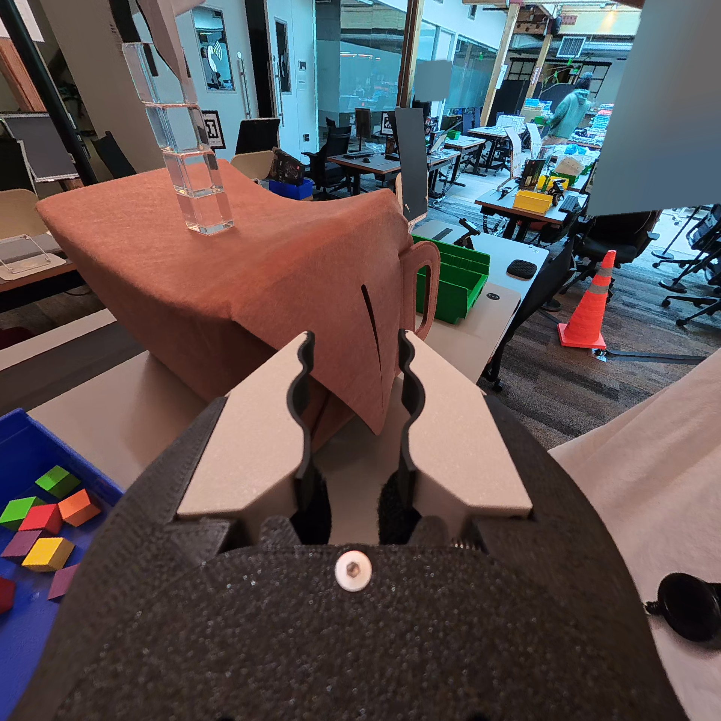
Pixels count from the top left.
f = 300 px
depth at the surface at column 511, row 211 (centimeters) = 265.3
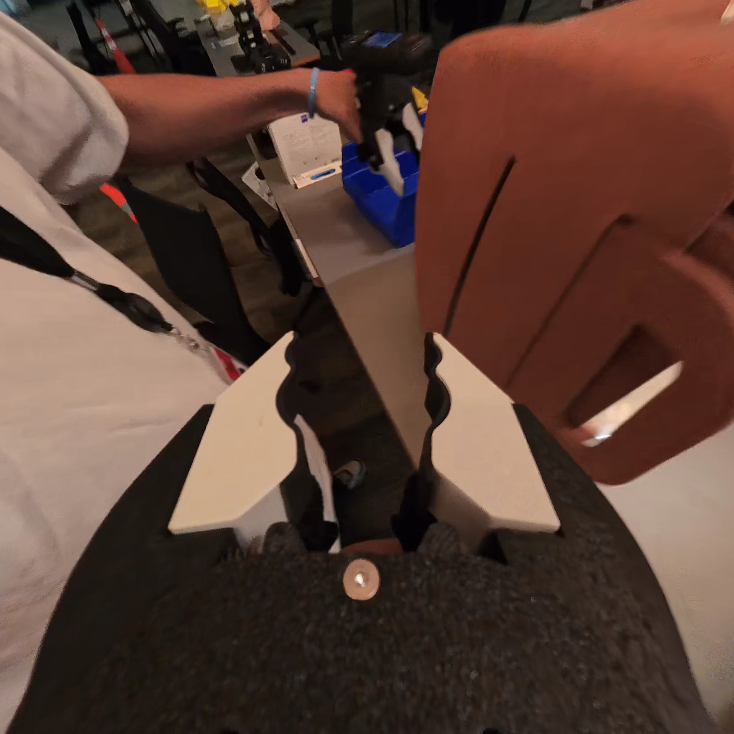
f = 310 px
depth at the grey table at pixel column 349, row 238 (centimeters) = 59.5
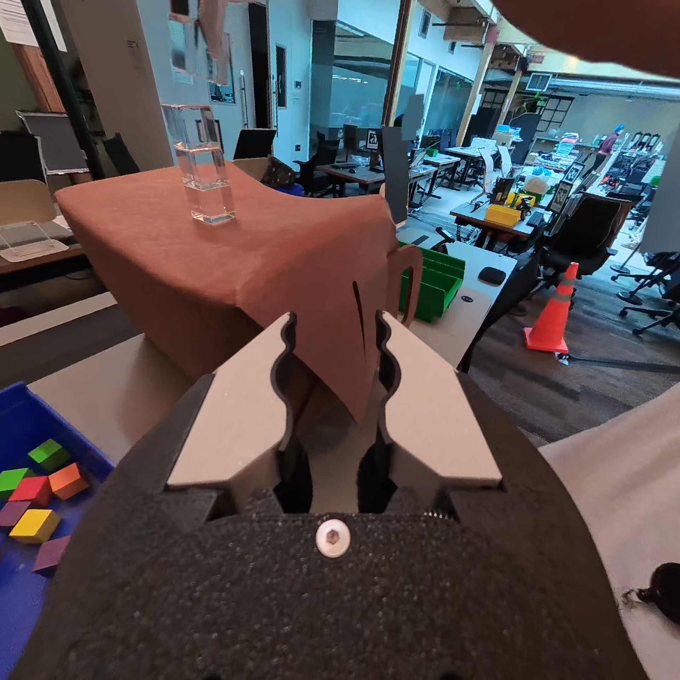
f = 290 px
depth at the surface at column 89, row 60 (centimeters) = 429.5
